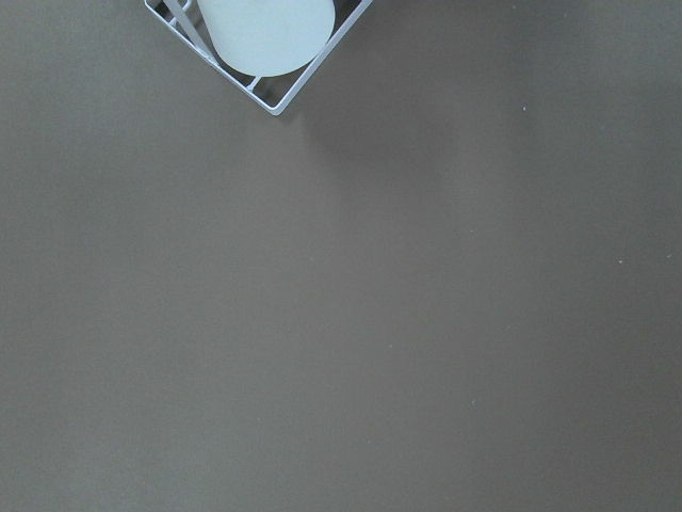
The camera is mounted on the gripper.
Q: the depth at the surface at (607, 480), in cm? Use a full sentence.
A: In this image, the depth of the surface at (607, 480) is roughly 36.2 cm.
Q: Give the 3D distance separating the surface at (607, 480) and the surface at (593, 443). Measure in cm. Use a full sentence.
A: distance from the surface at (607, 480) to the surface at (593, 443) is roughly 2.9 cm
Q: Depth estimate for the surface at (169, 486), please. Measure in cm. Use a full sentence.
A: The distance between the camera and the surface at (169, 486) comes out to 37.2 cm.
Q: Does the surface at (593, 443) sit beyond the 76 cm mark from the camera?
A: No.
